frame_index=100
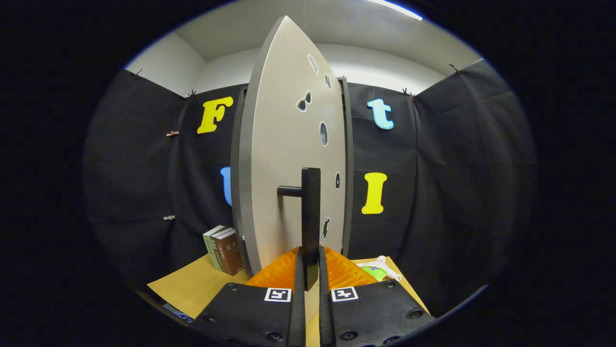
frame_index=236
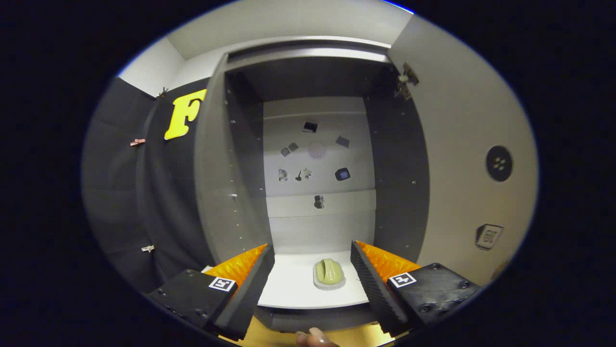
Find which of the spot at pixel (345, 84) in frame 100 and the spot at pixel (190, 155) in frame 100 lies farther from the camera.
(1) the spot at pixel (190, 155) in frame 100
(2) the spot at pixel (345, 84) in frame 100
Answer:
1
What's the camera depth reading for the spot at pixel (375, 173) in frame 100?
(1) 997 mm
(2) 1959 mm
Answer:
1
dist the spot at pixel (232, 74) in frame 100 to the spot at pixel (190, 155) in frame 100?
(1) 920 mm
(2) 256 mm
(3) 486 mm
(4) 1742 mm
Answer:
1
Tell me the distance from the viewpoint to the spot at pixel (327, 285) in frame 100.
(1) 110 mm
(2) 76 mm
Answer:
2
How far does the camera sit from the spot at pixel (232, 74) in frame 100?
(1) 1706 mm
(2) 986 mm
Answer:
2
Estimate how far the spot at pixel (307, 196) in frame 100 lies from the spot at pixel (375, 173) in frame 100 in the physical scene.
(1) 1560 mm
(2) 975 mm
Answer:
2
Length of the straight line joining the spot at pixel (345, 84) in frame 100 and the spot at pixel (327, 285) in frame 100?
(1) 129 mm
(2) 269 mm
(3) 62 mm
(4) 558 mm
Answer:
4
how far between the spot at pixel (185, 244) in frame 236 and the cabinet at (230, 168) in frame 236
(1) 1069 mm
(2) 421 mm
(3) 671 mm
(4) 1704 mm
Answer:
3
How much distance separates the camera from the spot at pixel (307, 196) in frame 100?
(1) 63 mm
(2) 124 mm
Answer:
2
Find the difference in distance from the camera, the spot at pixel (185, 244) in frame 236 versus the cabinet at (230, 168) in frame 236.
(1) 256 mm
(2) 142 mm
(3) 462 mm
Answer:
1
